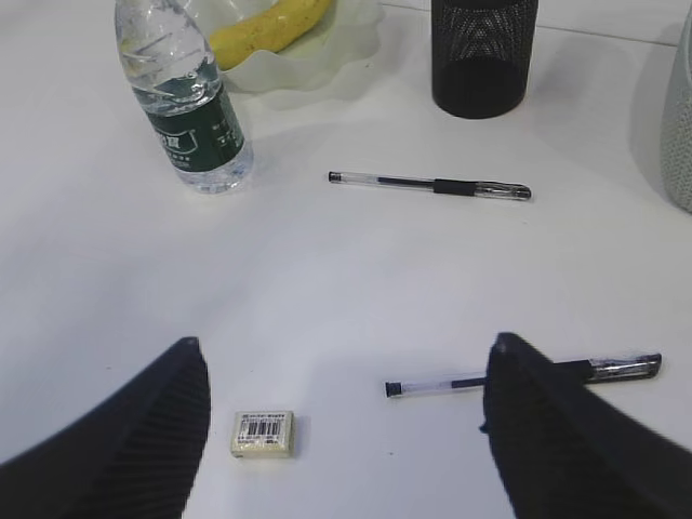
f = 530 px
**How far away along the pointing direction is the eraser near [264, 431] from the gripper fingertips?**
4.7 in.

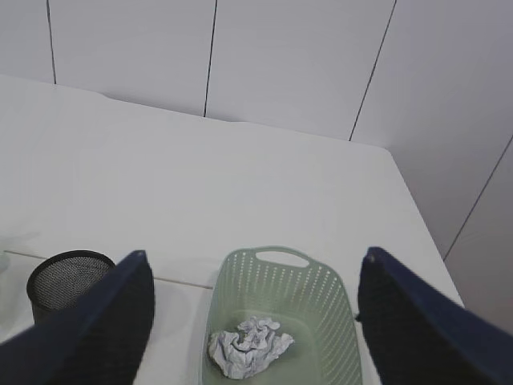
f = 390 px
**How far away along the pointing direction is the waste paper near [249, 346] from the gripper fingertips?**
8.6 in.

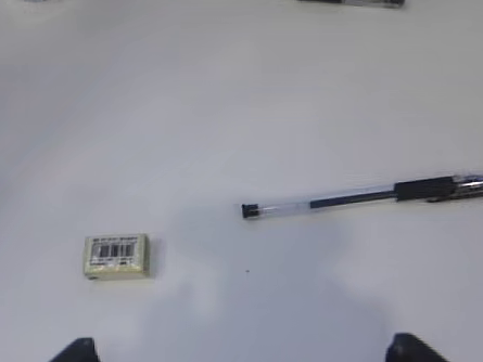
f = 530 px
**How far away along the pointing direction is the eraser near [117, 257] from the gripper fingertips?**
5.9 in.

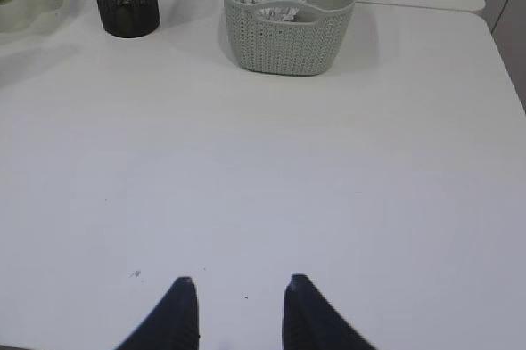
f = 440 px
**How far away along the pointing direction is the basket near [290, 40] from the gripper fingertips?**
16.6 in.

